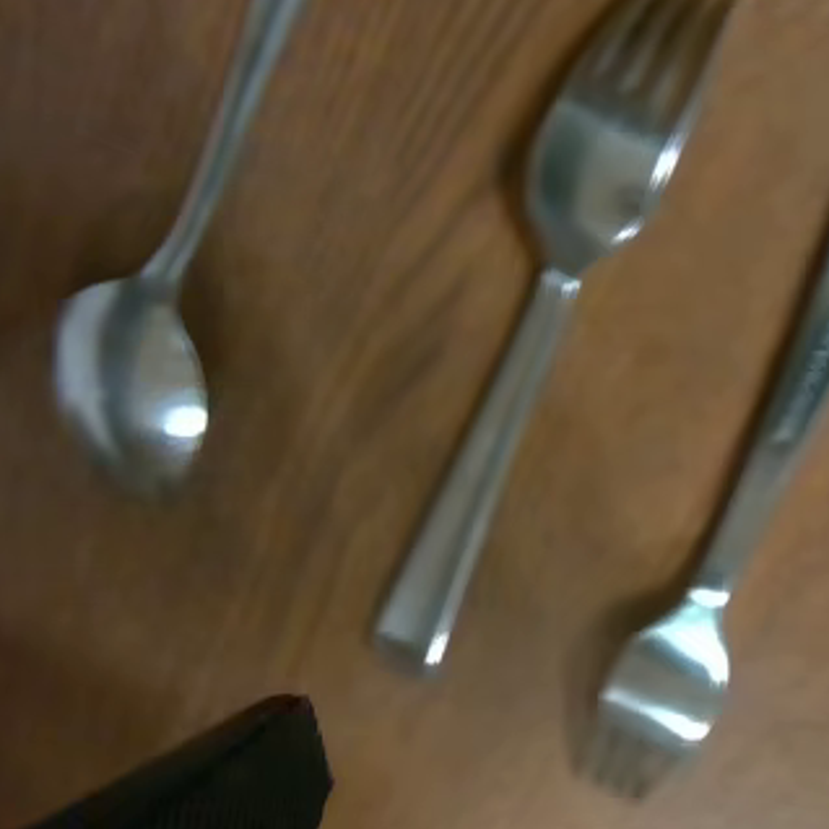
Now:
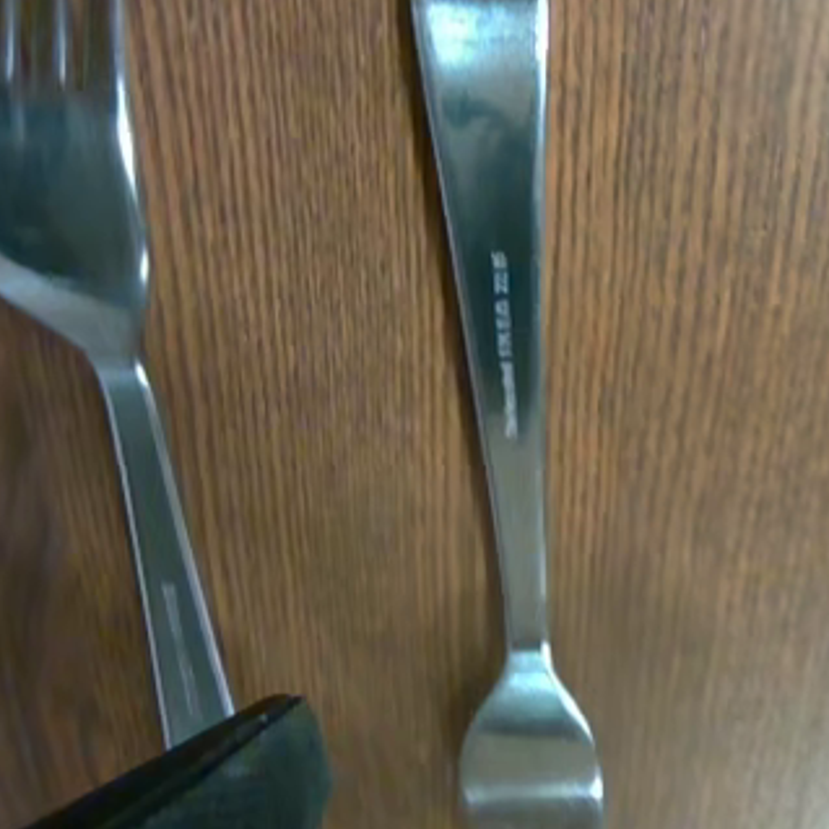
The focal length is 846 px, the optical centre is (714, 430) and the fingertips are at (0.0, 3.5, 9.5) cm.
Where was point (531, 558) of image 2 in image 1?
[745, 532]
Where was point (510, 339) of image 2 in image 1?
[819, 376]
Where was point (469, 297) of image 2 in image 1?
[804, 338]
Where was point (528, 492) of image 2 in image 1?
[769, 487]
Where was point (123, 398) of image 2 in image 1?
[550, 294]
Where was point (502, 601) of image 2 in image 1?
[707, 552]
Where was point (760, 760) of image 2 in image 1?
[810, 769]
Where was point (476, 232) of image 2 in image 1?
out of view
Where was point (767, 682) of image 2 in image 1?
out of view
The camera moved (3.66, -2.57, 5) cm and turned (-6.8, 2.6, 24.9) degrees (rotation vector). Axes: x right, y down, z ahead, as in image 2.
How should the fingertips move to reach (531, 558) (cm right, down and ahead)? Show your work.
In image 1: (745, 532)
Lens distortion: small
Corrected for the turn = (745, 532) rotated by (6.8, -2.6, -24.9) degrees = (726, 420)
Shift in x = 726 − 531 = 195 px
Pixels from centre = 726 − 714 = 12 px
Depth = (focal length × move right − pixels from centre × move ahead) / shift = (846 × 3.66 − 12 × 5) / 195 = (3096.36 − 60) / 195 = 3036.36 / 195 = 15.6 cm
Right of the camera = (x − centre x) × depth / focal length = (531 − 714) × 15.6 / 846 = -3.4 cm
Down from the camera = (y − centre y) × depth / focal length = (558 − 430) × 15.6 / 846 = 2.4 cm
Offset = (right, down, depth) − fingertips = (-3.4, 2.4, 15.6) − (0.0, 3.5, 9.5) = (-3.4, -1.1, 6.1) cm
If I closed now, would that point be between the fingertips? no
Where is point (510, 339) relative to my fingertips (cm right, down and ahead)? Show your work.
In image 1: (819, 376)
Lens distortion: small
Corrected for the turn = (819, 376) rotated by (6.8, -2.6, -24.9) degrees = (728, 246)
Shift in x = 728 − 510 = 218 px
Pixels from centre = 728 − 714 = 14 px
Depth = (focal length × move right − pixels from centre × move ahead) / shift = (846 × 3.66 − 14 × 5) / 218 = (3096.36 − 70) / 218 = 3026.36 / 218 = 13.9 cm
Right of the camera = (x − centre x) × depth / focal length = (510 − 714) × 13.9 / 846 = -3.4 cm
Down from the camera = (y − centre y) × depth / focal length = (339 − 430) × 13.9 / 846 = -1.5 cm
Offset = (right, down, depth) − fingertips = (-3.4, -1.5, 13.9) − (0.0, 3.5, 9.5) = (-3.4, -5.0, 4.4) cm
If I closed now, would that point be between the fingertips? no
